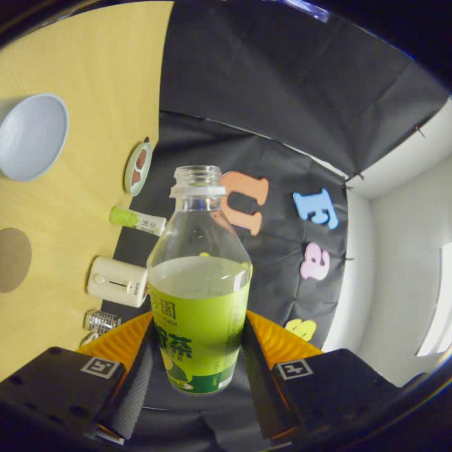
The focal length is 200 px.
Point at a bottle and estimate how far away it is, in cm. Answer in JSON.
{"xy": [198, 262], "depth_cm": 10.1}
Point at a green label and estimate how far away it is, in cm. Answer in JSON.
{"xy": [198, 324], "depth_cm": 9.6}
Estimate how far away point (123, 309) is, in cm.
73.9
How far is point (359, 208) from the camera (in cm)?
136.2
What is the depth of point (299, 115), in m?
0.818
